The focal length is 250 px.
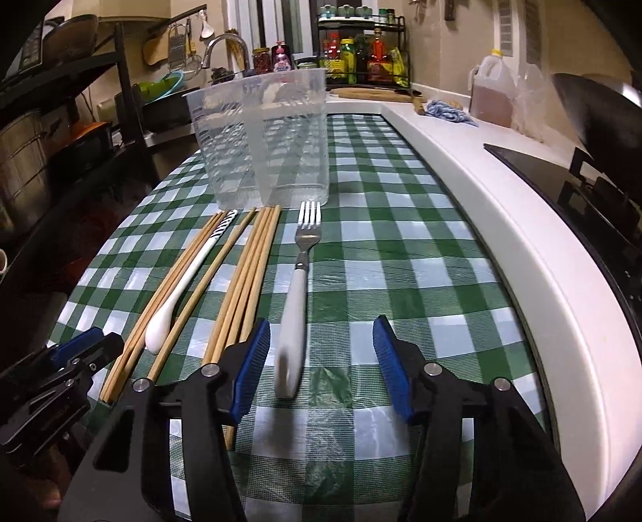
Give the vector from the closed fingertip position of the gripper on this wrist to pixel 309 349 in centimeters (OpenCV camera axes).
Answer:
(-0.8, 2.0, 2.4)

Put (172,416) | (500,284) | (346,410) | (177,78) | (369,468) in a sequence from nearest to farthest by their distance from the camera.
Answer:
(172,416), (369,468), (346,410), (500,284), (177,78)

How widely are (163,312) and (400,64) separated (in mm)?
1173

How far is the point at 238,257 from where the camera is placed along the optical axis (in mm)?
218

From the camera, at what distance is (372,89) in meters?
0.774

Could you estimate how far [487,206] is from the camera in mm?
181

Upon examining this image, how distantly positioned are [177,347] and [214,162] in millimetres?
199

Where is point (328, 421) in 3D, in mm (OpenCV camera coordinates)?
(4, 89, 119)

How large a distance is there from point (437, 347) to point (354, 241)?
0.395 ft

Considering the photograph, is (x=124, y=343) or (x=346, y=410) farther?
(x=124, y=343)

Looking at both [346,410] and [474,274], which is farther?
[474,274]

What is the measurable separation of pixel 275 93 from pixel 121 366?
269 millimetres

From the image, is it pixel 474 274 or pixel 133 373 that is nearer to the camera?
pixel 133 373

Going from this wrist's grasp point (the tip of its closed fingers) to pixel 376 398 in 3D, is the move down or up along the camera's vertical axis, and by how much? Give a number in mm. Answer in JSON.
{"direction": "down", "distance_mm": 43}

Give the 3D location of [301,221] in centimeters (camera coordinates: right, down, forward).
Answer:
(-2.0, -4.2, 25.1)

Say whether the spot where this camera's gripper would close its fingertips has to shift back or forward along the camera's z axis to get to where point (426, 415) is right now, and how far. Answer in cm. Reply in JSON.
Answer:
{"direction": "back", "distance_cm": 6.8}

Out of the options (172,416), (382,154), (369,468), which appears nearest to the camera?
(172,416)

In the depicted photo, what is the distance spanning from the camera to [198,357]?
0.483 ft

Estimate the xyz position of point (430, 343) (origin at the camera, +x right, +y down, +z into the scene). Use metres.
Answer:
(0.074, 0.054, 0.148)

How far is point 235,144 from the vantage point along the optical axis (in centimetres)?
22.7

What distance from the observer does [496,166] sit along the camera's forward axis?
0.777 ft

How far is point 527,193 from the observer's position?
0.625 feet

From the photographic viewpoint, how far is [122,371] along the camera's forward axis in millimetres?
131

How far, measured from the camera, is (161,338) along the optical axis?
151mm

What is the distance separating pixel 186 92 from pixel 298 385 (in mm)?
813

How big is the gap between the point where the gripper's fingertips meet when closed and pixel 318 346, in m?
0.031

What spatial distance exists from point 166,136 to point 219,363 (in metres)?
0.866
